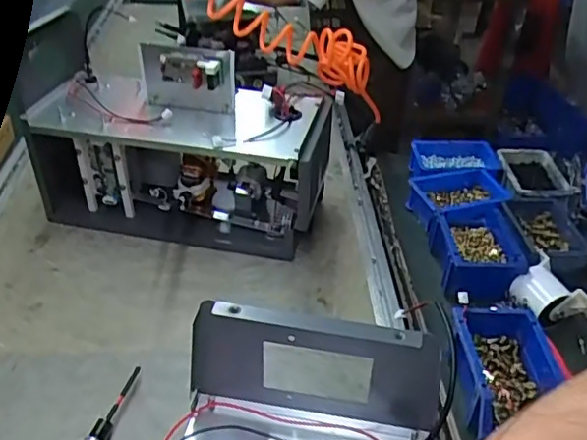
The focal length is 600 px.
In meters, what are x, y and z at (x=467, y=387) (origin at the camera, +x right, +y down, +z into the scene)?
(0.202, 0.194, 0.696)

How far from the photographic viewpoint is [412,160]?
1.134 metres

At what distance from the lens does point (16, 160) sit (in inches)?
45.22

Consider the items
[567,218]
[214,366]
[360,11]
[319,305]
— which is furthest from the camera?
[360,11]

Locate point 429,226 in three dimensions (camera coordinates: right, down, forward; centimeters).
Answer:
(21.6, 1.0, 95.6)

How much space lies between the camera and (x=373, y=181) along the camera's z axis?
1.127 meters

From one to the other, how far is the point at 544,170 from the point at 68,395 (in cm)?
86.7

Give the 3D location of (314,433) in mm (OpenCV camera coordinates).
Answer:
(17, 173, 487)

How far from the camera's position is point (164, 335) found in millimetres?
810

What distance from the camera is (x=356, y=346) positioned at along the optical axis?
43.3 centimetres

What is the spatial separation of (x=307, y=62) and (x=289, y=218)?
64.9 centimetres

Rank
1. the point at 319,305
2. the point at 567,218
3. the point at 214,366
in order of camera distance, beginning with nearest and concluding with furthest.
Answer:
the point at 214,366 → the point at 319,305 → the point at 567,218

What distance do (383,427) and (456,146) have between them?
741mm

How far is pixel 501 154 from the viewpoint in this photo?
3.566 ft

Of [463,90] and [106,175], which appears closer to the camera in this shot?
[106,175]

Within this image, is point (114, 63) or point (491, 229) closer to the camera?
point (491, 229)

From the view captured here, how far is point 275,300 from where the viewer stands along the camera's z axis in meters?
0.900

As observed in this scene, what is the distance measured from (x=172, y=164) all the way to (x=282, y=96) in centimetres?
24.4

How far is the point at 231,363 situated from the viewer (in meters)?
0.482

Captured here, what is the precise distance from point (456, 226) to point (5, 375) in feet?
2.208

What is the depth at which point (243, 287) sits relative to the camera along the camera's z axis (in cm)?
90.3

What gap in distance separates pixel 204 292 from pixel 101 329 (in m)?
0.152

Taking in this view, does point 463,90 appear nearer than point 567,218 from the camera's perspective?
No
